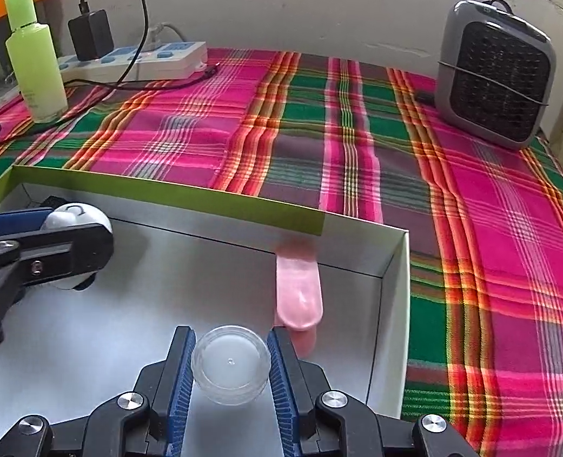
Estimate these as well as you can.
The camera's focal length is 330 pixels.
Question: From the camera, how far is the surface at [10, 356] (inches)?
Answer: 4.5

Question: Which is the more distant of the surface at [315, 98] and the surface at [328, 297]?
Answer: surface at [315, 98]

Question: Between the surface at [326, 271] and the surface at [10, 356], how far is it (inches)?
Answer: 6.6

Question: What distance is there between the surface at [328, 297] and the surface at [160, 275] (inches)?
Answer: 3.2

Question: Work out how far the surface at [125, 132] is from the camera's viewpoint. Use inches.
Answer: 9.9

